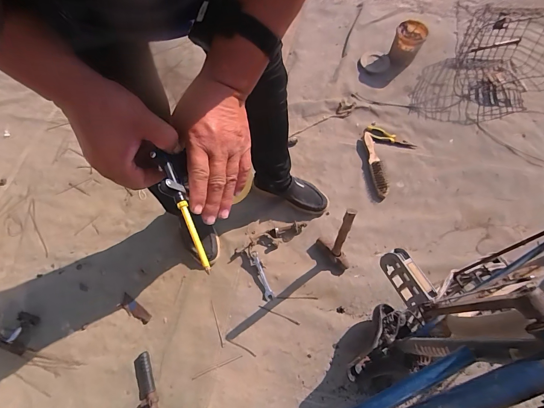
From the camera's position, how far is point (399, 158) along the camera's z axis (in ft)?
3.560

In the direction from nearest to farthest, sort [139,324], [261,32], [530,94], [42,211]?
[261,32], [139,324], [42,211], [530,94]

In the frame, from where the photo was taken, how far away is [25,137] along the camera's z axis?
114.2 cm

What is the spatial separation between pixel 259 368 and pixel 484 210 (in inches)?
34.03

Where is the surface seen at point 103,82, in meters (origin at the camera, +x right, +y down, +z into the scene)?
(-0.160, -0.116, 0.288)

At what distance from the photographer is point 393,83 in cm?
123.9

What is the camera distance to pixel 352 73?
4.158 ft

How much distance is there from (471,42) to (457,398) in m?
1.362

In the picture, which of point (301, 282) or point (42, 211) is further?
point (42, 211)

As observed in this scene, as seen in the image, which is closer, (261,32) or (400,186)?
(261,32)

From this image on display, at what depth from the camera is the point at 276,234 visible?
978 mm

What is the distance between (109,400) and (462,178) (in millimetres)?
1244

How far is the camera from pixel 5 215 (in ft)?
3.340

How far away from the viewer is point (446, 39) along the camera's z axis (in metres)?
1.331

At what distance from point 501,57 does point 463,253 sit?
0.977 m

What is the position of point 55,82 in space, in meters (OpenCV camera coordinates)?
(-0.215, -0.120, 0.300)

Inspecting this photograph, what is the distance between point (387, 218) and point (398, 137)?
0.323m

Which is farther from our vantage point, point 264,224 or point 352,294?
point 264,224

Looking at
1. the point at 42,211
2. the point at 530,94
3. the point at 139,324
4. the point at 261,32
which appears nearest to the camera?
the point at 261,32

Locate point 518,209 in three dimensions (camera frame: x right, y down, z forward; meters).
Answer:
(0.827, 0.017, 1.008)

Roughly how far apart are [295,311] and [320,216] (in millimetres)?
314

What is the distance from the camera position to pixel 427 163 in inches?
41.46

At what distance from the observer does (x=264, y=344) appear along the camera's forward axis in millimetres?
852
